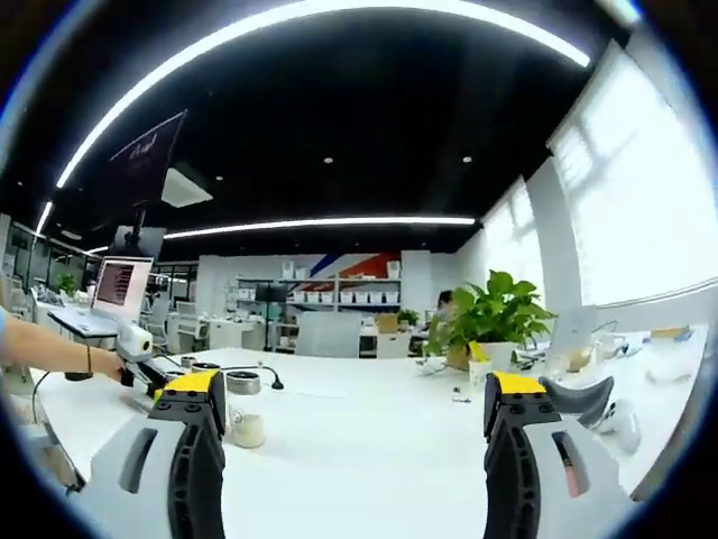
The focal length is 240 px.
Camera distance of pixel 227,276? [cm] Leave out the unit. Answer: 549
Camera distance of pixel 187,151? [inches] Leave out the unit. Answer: 79
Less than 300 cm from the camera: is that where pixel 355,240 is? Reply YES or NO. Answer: NO
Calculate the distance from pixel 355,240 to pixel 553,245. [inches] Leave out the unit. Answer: 167
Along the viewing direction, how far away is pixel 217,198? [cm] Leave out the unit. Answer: 319
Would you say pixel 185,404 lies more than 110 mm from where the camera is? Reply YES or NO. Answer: NO
